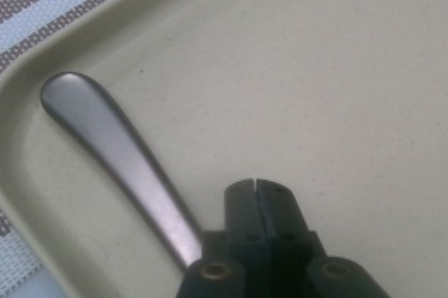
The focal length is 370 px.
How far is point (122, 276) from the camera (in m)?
0.110
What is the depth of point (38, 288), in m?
0.109
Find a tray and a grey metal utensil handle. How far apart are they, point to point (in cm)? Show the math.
Tray: pixel (368, 95), depth ≈ 13.0 cm
Grey metal utensil handle: pixel (81, 107), depth ≈ 11.8 cm
Gap across the image ≈ 9.7 cm
Depth gap = 13.0 − 11.8 = 1.2 cm
Total distance = √(gap across the image² + depth gap²) = √(9.7² + 1.2²) = 9.8 cm
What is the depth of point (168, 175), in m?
0.119
